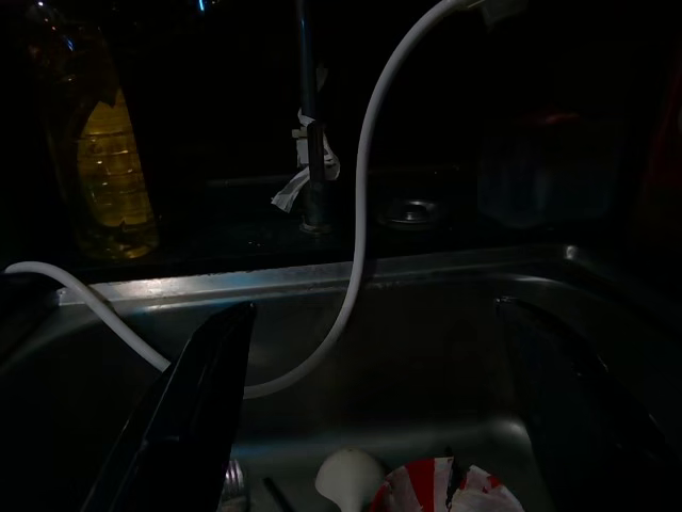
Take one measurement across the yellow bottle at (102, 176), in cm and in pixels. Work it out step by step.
Physical size ≈ 13.5 cm
Edge pixels: (88, 117), (123, 258)
Size in the image = sqrt((123 - 88)^2 + (258 - 117)^2) = 145 px
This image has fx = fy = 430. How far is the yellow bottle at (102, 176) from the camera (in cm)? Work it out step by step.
Distance from the camera = focal length * physical size / size in the image = 430 * 13.5 / 145 = 40.0 cm
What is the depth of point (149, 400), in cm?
7.1
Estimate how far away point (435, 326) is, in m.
0.43
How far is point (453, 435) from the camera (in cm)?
44.8
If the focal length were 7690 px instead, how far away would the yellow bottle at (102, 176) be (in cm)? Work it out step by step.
Distance from the camera = focal length * physical size / size in the image = 7690 * 13.5 / 145 = 716.0 cm
